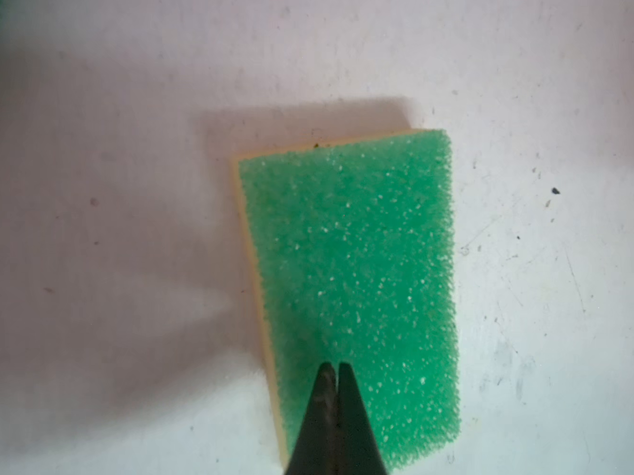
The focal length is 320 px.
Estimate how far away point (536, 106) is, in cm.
14.3
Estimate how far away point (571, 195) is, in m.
0.162
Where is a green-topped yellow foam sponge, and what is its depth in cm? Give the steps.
Location: (346, 214)
Edges: (340, 143), (387, 466)
Size in the image = √((387 − 340)² + (466 − 143)²) = 326 px
Actual size ≈ 11.4 cm
Depth = focal length × actual size / size in the image = 320 × 11.4 / 326 = 11.2 cm
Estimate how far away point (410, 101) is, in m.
0.118
